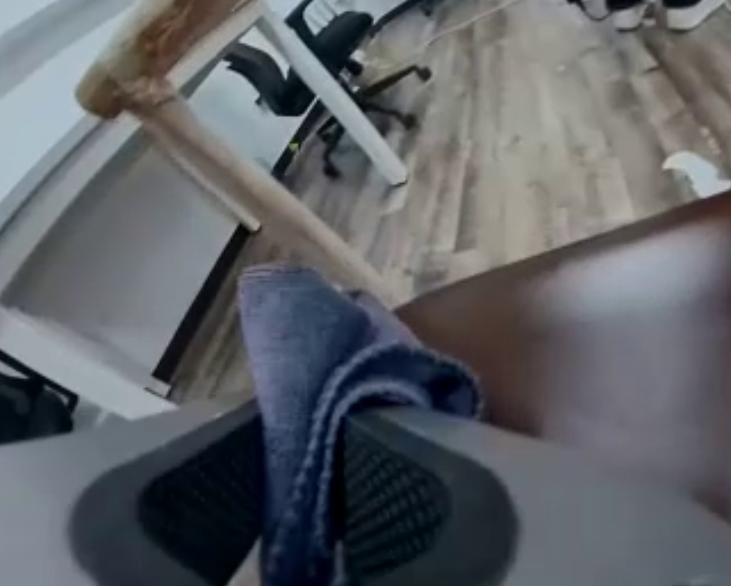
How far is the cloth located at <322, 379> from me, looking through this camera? 0.094 meters
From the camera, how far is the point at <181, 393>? 1.269 meters
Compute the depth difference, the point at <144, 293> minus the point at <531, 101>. 0.387 meters
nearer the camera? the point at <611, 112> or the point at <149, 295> the point at <611, 112>
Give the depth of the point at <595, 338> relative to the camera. 0.172 meters
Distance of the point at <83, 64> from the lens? 1.006 meters
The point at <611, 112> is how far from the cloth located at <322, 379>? 0.988 meters
